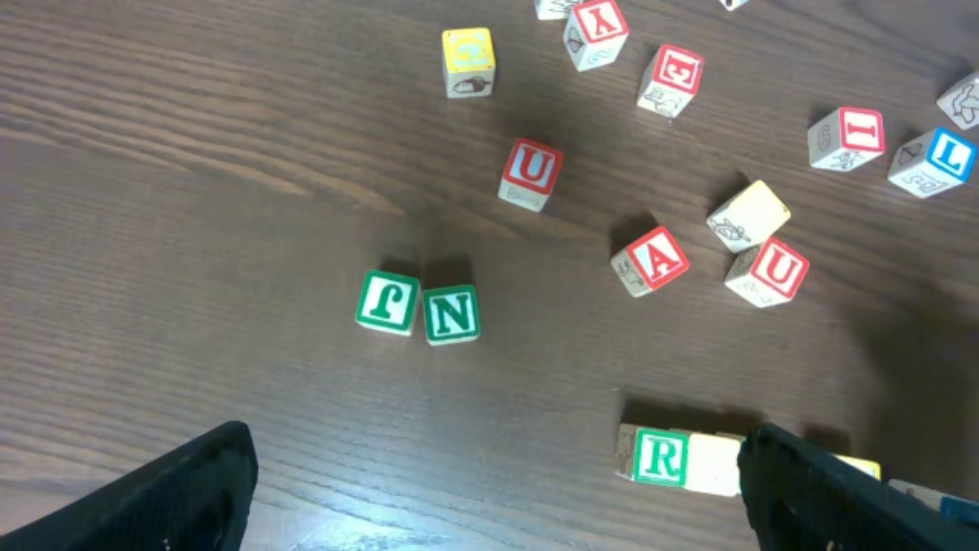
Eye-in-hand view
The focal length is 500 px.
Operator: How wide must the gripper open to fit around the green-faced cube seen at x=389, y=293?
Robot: Something like 0.030 m.
